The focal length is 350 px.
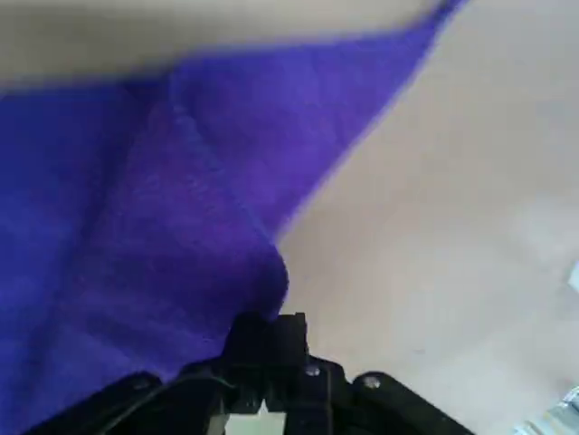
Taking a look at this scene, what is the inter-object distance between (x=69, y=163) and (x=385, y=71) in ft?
0.529

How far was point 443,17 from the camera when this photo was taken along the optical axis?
0.182 metres

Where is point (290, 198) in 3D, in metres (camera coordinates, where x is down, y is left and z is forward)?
(-0.014, 0.001, 0.207)

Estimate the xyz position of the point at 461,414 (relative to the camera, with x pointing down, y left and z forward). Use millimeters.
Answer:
(300, -263, 538)

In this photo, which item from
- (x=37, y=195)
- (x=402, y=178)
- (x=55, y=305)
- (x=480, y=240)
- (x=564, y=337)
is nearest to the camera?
(x=37, y=195)

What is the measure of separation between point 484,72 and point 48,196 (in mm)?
247

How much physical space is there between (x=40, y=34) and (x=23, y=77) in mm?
17

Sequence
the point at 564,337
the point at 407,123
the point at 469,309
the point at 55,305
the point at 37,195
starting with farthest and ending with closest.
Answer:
the point at 564,337 → the point at 469,309 → the point at 407,123 → the point at 55,305 → the point at 37,195

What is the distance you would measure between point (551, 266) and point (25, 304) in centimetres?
46.7

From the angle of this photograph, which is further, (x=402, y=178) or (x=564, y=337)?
(x=564, y=337)

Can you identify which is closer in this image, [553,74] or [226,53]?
[226,53]

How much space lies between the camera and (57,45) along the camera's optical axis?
13.2 centimetres

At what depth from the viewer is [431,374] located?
415mm

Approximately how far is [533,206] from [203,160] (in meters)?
0.293

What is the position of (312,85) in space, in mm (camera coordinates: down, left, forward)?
(-69, -10, 179)

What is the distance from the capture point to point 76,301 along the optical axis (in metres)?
0.183

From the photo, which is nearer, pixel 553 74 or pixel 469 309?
pixel 553 74

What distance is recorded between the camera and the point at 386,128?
8.16 inches

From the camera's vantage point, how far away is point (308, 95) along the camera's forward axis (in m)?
0.181

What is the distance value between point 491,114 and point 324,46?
0.136 m

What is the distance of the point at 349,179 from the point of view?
217 mm

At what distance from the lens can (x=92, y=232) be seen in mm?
171

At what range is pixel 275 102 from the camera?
17.6cm
